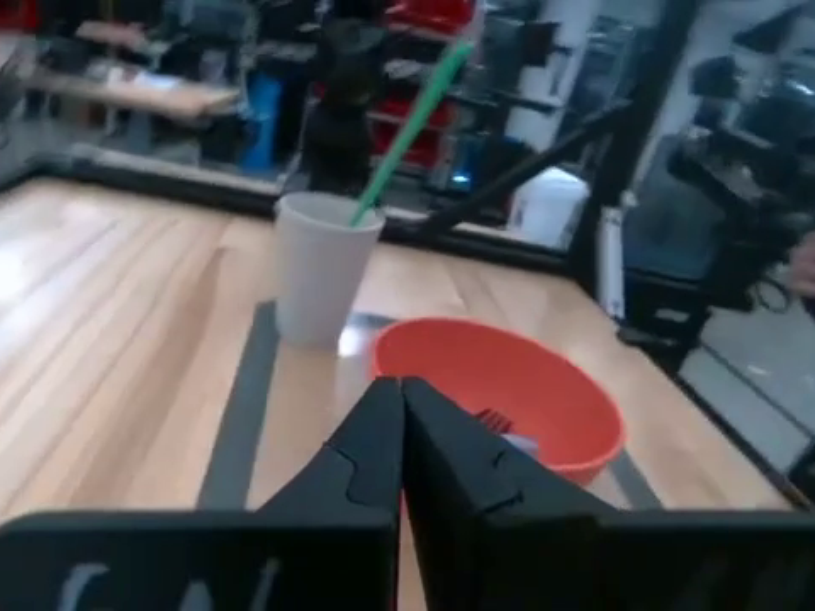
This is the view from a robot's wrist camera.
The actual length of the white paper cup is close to 12.7 cm.
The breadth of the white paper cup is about 6.8 cm.
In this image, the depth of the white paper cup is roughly 40.9 cm.
